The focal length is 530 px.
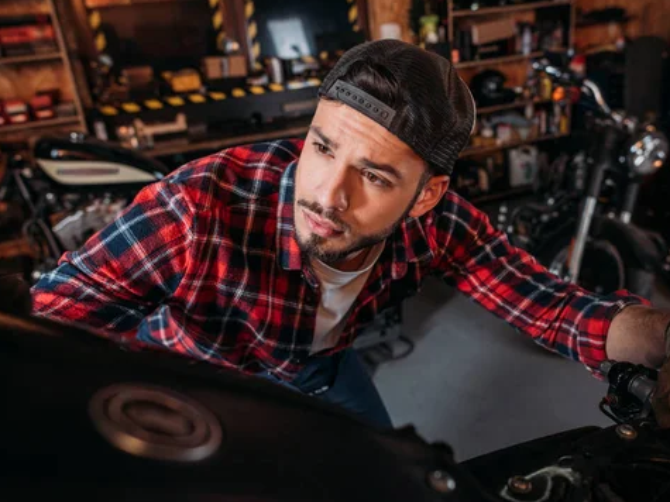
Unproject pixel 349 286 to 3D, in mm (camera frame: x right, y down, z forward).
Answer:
(34, 86, 1269)

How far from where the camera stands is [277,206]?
1.17 metres

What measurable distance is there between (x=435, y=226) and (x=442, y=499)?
90 centimetres

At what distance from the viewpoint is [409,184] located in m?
1.03

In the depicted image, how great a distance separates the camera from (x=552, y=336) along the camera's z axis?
108 centimetres

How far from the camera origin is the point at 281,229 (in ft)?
3.78

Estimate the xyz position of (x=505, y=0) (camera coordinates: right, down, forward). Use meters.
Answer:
(1.35, -1.97, 4.19)

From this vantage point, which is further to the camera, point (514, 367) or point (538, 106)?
point (538, 106)

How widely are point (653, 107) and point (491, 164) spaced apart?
1284 mm

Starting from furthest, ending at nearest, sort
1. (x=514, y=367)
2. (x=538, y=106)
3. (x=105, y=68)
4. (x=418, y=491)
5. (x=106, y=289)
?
(x=538, y=106), (x=105, y=68), (x=514, y=367), (x=106, y=289), (x=418, y=491)

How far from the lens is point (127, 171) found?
2568 millimetres

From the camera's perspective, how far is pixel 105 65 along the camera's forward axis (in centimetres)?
360

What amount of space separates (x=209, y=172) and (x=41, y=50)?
293 cm

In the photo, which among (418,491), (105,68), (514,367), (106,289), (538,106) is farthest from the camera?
(538,106)

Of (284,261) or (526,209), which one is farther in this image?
(526,209)

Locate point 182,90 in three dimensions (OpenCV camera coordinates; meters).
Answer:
(-1.05, -1.11, 3.79)

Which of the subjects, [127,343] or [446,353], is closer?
[127,343]

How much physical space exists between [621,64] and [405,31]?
1.66 meters

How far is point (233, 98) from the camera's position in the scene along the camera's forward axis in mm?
3854

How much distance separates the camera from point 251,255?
3.76 feet

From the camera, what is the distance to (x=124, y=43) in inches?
150

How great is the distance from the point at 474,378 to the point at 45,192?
2324 mm

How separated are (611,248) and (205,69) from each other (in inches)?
115
